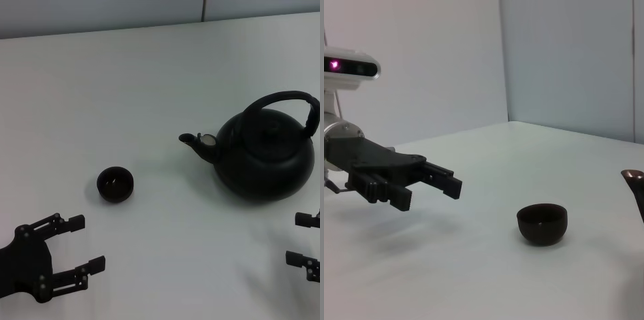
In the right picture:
Question: More than 12cm wide: is that true of the teacup at (542, 222)? (yes/no)
Answer: no

Question: What depth does the camera see the teacup at (542, 222) at, in cm?
Answer: about 43.1cm

